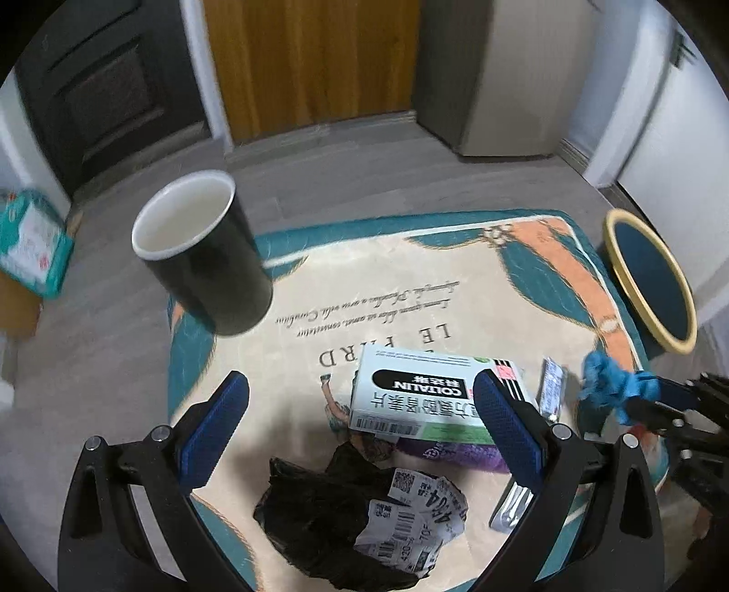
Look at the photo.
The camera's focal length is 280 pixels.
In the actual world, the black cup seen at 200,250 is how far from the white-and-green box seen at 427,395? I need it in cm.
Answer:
16.2cm.
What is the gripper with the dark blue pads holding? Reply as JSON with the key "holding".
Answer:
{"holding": null}
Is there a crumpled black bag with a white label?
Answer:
Yes, there is a crumpled black bag with a white label.
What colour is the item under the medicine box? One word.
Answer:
Purple
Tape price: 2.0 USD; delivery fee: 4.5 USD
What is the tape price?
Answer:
2.0 USD
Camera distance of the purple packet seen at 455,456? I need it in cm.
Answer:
15.7cm.
